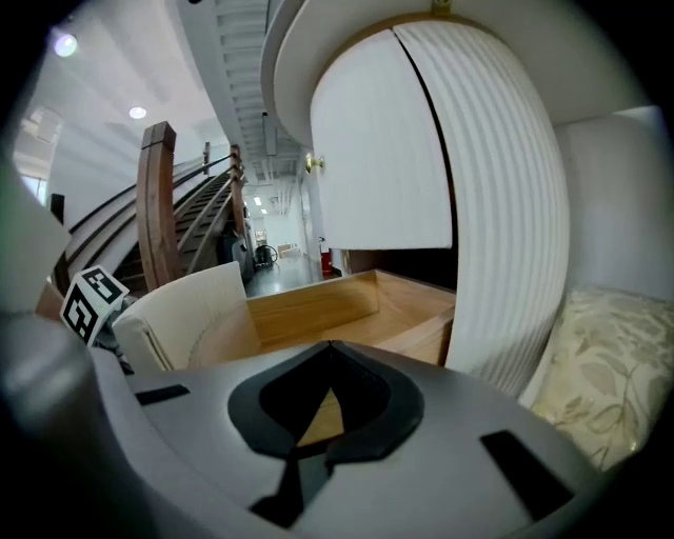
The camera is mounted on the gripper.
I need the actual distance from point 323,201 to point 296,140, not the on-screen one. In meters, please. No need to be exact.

Best guess: 0.25 m.

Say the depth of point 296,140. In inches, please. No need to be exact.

Point 296,140 sits about 12 in away.

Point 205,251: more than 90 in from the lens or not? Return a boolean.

false

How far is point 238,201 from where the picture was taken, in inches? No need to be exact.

I'd say 93 in.

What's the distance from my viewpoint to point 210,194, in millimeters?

Depth: 1450 mm.

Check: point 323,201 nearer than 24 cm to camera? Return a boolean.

true

